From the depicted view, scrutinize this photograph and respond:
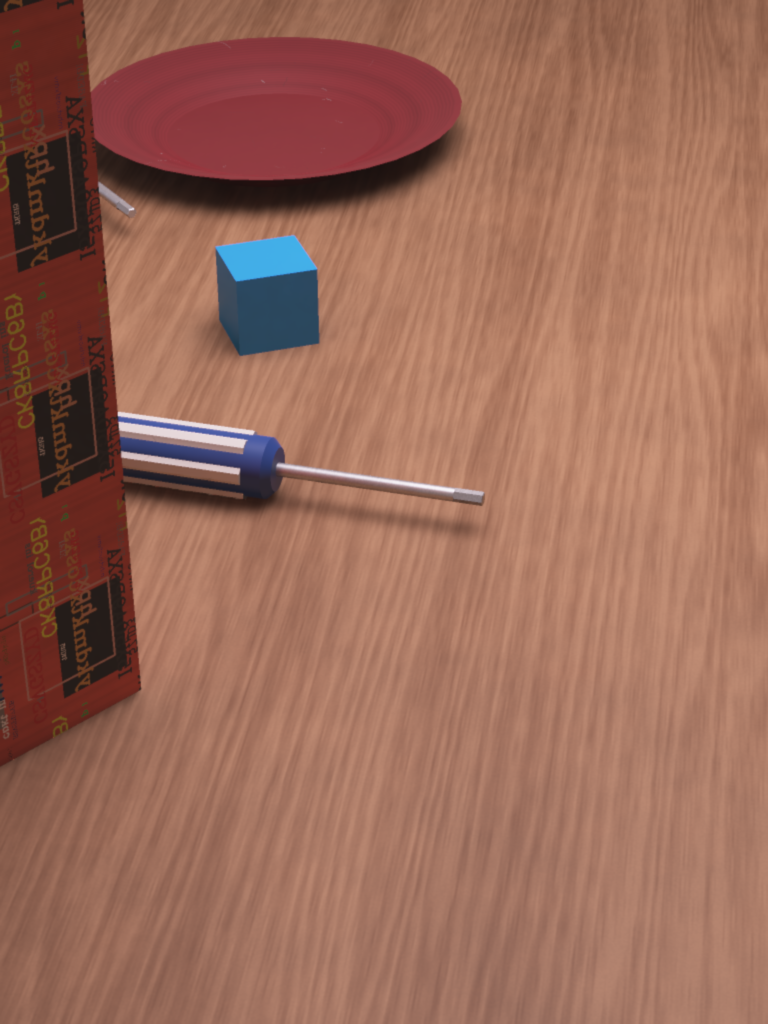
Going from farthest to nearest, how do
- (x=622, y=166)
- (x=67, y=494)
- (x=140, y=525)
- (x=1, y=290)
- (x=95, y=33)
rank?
(x=95, y=33) → (x=622, y=166) → (x=140, y=525) → (x=67, y=494) → (x=1, y=290)

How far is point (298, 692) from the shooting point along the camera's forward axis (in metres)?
0.665

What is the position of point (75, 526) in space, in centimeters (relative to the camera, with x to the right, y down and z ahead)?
(-8.7, 0.4, 62.0)

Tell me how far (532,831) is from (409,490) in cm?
16.4

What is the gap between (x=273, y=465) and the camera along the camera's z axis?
748 millimetres

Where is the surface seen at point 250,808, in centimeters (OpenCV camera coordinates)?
(-3.7, 8.3, 62.0)

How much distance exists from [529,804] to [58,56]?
241mm

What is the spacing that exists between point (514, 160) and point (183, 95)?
0.549ft

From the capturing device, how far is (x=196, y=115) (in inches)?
41.04

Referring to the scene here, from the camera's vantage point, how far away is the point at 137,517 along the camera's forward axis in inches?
29.51

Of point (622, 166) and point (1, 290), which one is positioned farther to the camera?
point (622, 166)

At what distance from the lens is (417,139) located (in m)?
0.987

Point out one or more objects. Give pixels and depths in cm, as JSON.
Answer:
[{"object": "block", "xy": [267, 295], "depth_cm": 83.7}]

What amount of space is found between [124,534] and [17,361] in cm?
7.4

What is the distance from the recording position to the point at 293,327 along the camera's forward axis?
33.38 inches

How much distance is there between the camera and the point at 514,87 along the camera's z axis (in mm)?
1080

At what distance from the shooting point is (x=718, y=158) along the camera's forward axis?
1004 millimetres

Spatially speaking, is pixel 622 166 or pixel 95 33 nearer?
pixel 622 166
